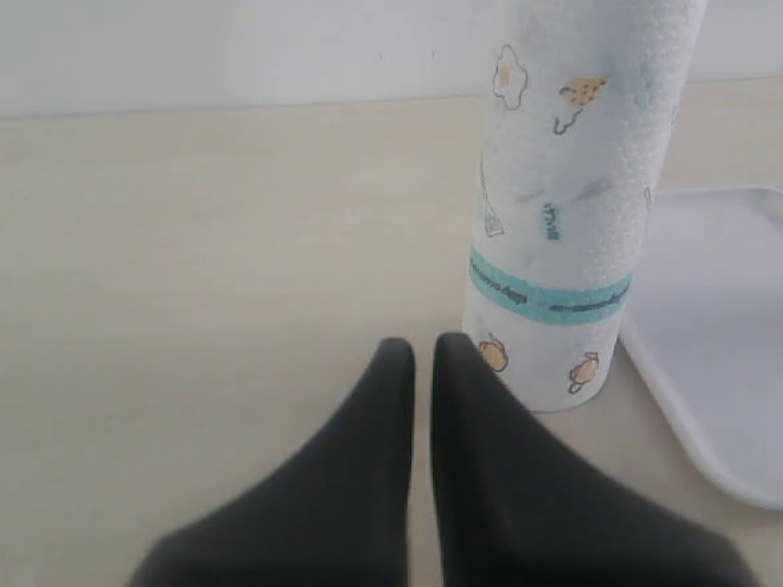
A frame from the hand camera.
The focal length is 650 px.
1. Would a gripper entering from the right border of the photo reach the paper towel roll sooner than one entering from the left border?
Yes
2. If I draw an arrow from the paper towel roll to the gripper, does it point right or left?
Left
